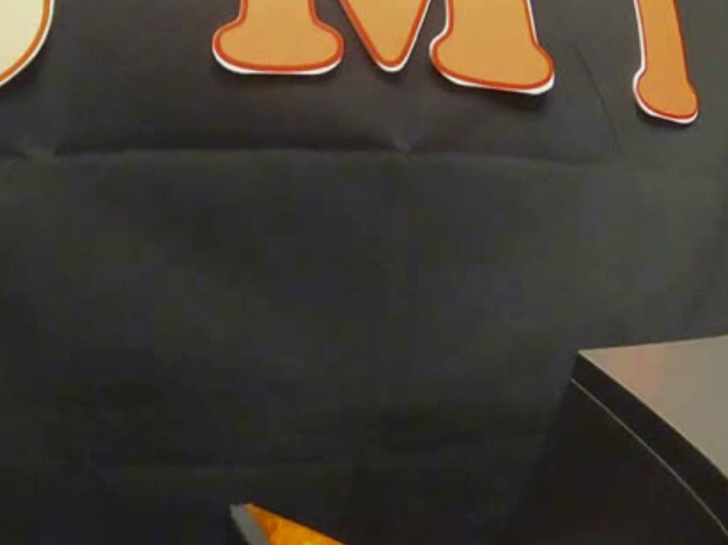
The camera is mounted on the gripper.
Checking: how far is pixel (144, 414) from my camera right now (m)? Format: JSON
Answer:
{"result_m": 0.617}
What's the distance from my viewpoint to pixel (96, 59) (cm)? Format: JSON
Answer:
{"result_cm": 47.9}
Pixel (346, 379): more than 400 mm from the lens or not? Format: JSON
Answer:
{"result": true}
